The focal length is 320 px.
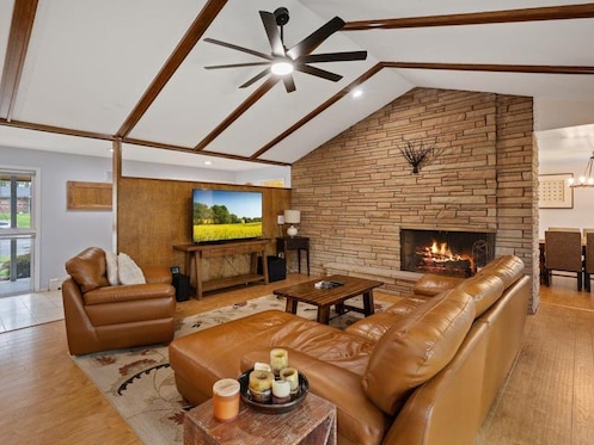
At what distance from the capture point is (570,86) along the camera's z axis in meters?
3.46

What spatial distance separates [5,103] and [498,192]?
6.00m

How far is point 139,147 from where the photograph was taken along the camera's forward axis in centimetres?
502

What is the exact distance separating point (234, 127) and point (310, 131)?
1.47 metres

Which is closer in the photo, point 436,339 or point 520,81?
point 436,339

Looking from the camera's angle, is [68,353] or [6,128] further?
[6,128]

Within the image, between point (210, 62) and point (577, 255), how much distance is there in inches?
235

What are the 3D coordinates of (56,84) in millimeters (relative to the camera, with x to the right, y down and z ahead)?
(-2488, -1434, 3026)

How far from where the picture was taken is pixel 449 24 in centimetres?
270

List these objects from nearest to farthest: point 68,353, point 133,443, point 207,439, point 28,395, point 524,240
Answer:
point 207,439 → point 133,443 → point 28,395 → point 68,353 → point 524,240

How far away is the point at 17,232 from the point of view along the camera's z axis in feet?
15.9

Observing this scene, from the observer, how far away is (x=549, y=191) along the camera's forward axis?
25.2 feet

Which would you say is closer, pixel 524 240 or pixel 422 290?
pixel 422 290

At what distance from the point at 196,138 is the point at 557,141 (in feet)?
17.8

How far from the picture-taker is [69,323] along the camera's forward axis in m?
2.61

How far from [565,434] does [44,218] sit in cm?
676

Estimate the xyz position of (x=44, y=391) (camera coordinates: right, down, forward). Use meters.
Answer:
(-1.82, 1.22, 2.17)

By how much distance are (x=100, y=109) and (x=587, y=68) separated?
16.3ft

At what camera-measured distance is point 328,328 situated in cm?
234

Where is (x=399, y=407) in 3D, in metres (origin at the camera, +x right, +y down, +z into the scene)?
(0.38, 0.69, 1.24)

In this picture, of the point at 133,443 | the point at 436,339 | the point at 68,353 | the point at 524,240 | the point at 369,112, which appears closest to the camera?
the point at 436,339

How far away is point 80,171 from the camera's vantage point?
548 cm

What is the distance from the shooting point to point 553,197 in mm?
7631
